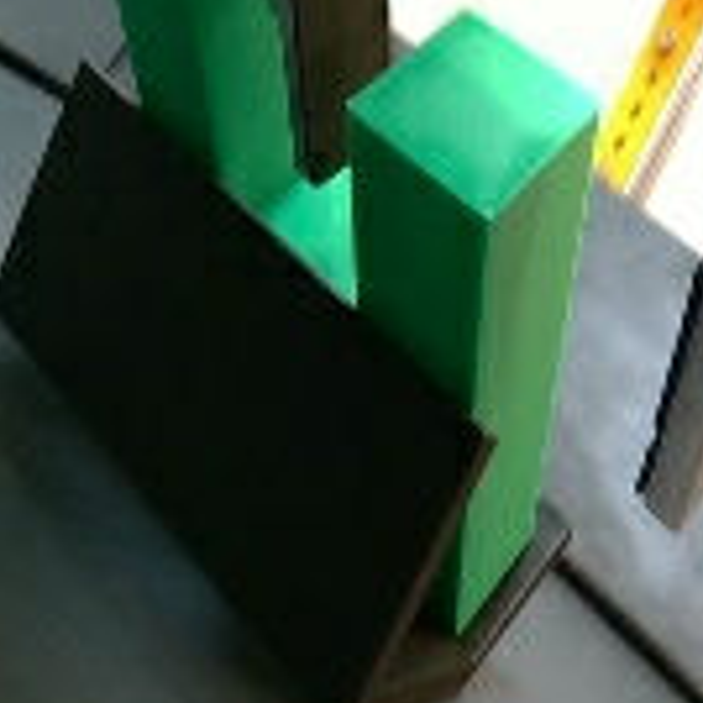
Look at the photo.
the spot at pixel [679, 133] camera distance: 23.4in
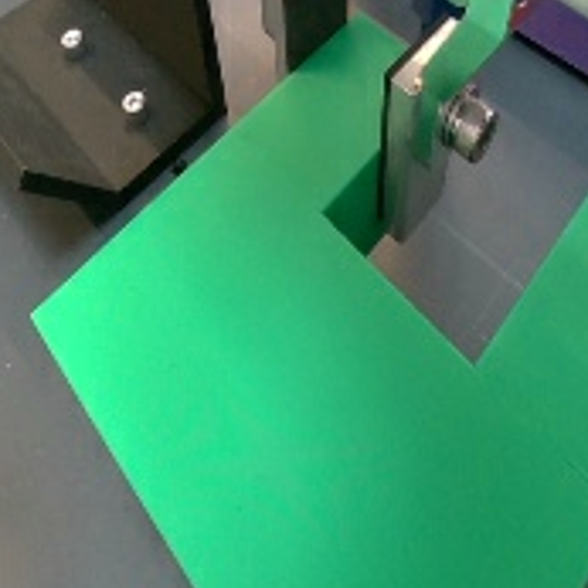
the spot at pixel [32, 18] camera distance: 10.6in
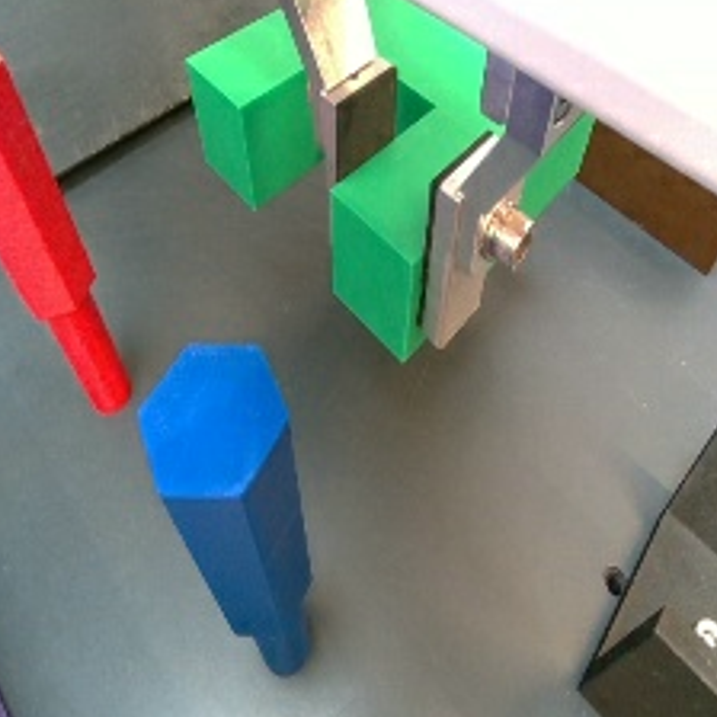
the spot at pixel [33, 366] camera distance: 8.0in
